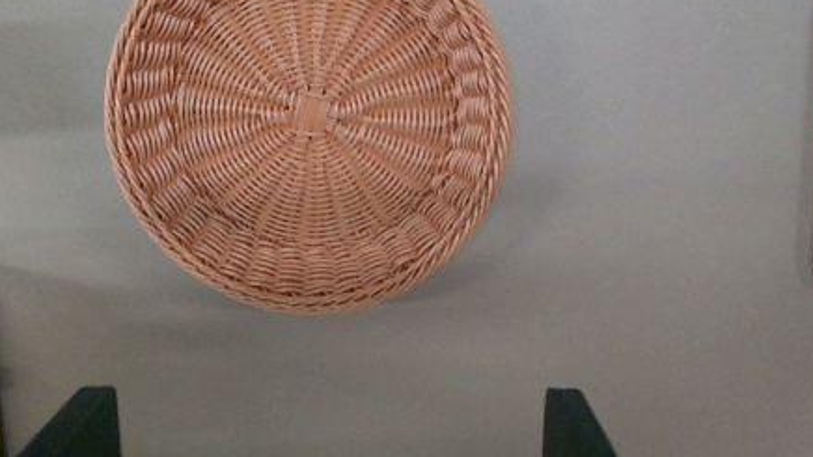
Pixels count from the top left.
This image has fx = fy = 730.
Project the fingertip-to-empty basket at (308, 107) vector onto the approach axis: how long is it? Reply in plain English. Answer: About 40.8 centimetres, forward only.
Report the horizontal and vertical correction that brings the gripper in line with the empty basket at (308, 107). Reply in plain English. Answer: Correction is 4.9 centimetres to the left and 3.3 centimetres up.
